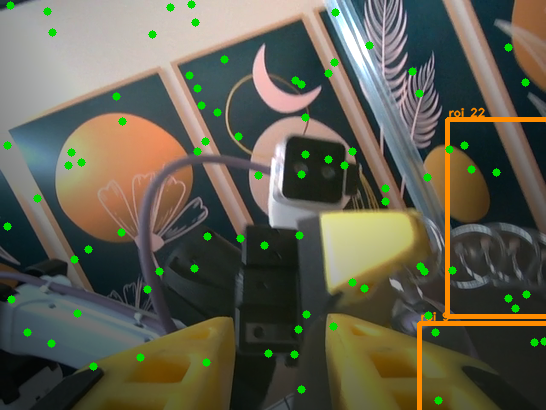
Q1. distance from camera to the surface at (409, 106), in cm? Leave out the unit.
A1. 74.2

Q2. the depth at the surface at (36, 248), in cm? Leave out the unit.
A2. 64.6

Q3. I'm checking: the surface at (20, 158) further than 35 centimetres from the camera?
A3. yes

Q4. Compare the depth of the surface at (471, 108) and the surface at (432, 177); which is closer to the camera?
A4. surface at (471, 108)

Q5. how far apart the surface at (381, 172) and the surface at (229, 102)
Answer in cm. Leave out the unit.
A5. 39.0

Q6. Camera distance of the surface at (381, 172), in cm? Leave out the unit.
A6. 80.4

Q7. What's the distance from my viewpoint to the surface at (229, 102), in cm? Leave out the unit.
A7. 73.2

